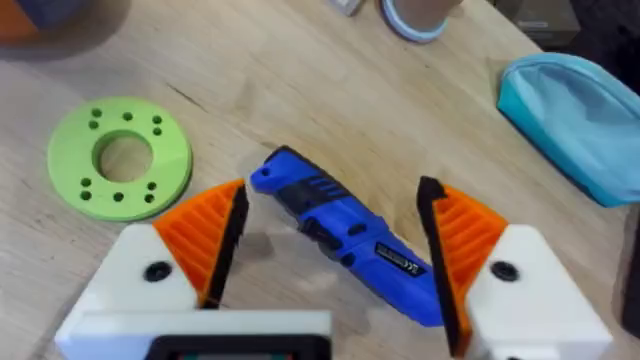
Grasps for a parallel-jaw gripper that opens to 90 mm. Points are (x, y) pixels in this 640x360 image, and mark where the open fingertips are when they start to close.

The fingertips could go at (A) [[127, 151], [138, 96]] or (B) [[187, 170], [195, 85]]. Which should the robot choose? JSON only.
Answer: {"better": "A", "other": "finger_hits_object"}

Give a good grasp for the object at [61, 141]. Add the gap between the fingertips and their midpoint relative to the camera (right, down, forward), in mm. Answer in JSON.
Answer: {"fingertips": [[120, 247], [131, 154]], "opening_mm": 68, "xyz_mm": [-142, 18, 262]}

